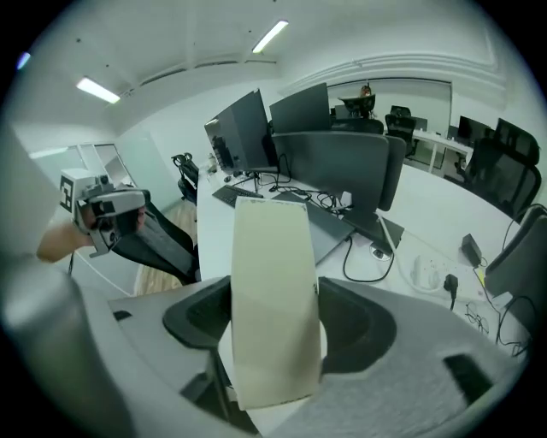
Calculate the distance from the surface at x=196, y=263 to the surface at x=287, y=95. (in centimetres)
They're about 516 cm apart.

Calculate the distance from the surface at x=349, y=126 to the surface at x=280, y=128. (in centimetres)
They're about 64 cm apart.

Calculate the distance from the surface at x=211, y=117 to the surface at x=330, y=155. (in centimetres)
They're about 395 cm apart.

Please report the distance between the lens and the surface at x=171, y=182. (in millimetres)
Its depth is about 2987 mm.

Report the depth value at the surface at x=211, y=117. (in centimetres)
Around 282 cm.

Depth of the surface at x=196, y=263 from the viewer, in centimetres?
I'd say 71 cm.

